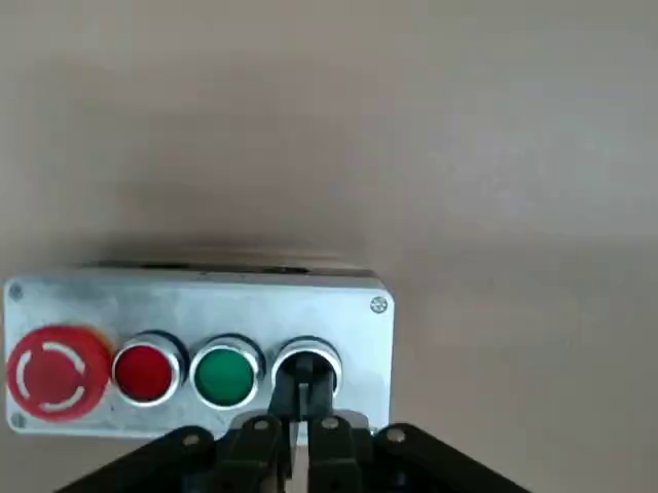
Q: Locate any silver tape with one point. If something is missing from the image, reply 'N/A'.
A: N/A
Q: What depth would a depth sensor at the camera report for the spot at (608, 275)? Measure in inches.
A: 9.0
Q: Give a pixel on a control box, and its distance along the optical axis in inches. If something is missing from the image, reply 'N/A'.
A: (196, 354), 6.2 in
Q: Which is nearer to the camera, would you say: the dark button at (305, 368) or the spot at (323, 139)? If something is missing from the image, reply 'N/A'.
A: dark button at (305, 368)
